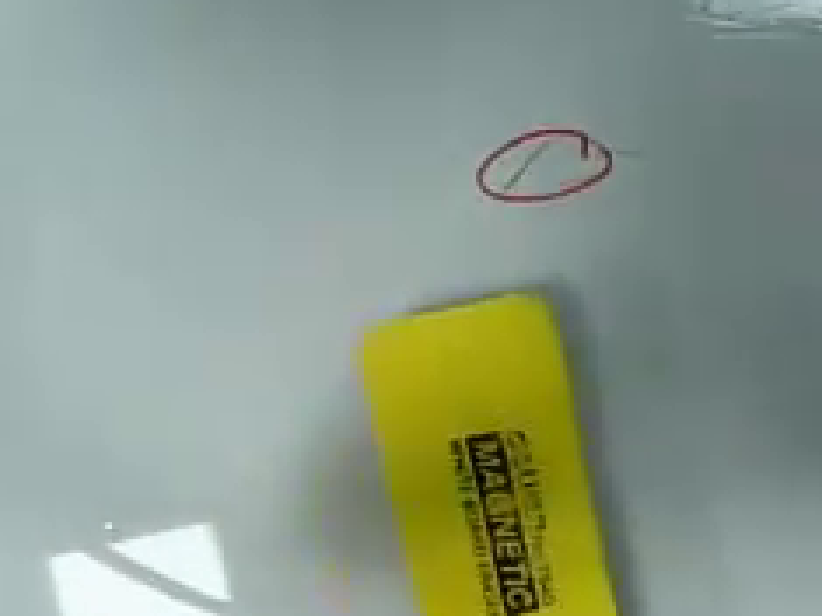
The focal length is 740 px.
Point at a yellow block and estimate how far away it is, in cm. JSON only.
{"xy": [466, 386], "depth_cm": 17.6}
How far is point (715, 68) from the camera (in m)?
0.213
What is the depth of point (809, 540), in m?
0.209
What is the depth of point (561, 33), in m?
0.210
